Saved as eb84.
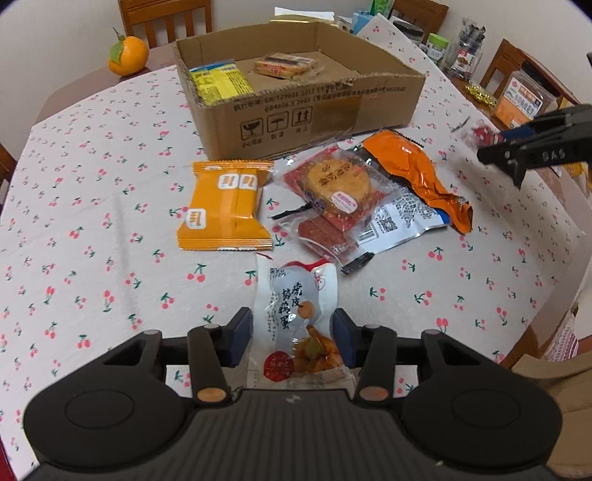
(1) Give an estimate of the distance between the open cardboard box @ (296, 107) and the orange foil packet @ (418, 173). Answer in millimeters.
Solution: About 128 millimeters.
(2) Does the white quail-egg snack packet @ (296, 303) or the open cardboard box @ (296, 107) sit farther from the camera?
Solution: The farther one is the open cardboard box.
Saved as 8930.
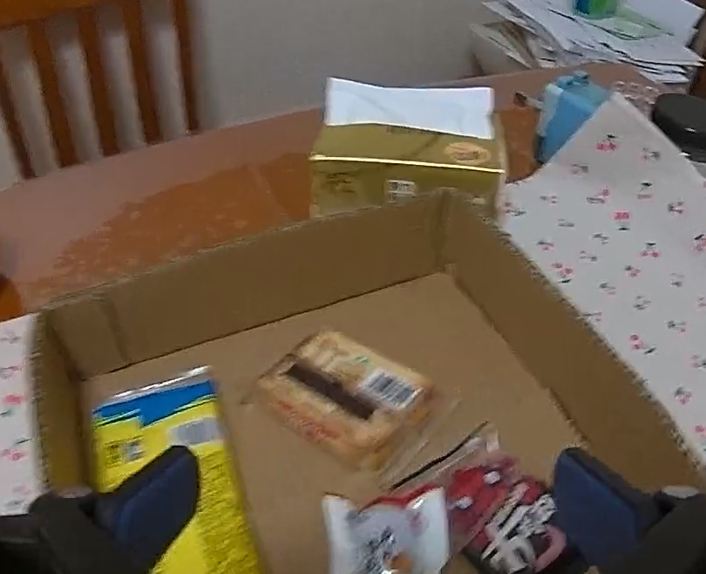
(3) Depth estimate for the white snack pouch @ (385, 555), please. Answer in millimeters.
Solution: 253 millimeters.
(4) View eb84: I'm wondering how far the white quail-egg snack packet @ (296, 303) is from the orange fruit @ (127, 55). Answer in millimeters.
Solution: Straight line: 502 millimeters.
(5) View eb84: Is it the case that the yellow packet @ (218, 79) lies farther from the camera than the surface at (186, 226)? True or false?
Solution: true
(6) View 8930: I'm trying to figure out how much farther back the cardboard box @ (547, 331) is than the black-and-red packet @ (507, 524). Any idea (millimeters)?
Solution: That's about 60 millimeters.
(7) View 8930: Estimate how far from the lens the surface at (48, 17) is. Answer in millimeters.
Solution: Roughly 924 millimeters.
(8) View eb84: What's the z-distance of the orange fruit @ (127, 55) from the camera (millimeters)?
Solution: I'd estimate 327 millimeters.
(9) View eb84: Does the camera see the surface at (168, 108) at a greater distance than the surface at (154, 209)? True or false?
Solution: true
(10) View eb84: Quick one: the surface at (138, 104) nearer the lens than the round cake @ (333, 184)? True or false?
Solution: false
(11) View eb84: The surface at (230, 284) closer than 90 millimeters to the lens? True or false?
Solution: false
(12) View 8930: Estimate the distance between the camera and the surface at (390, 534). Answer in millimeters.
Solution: I'd estimate 259 millimeters.
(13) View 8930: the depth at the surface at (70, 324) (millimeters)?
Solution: It's 322 millimeters away.
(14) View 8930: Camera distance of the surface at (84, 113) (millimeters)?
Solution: I'd say 1085 millimeters.
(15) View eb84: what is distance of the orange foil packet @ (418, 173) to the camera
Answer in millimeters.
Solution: It's roughly 236 millimeters from the lens.
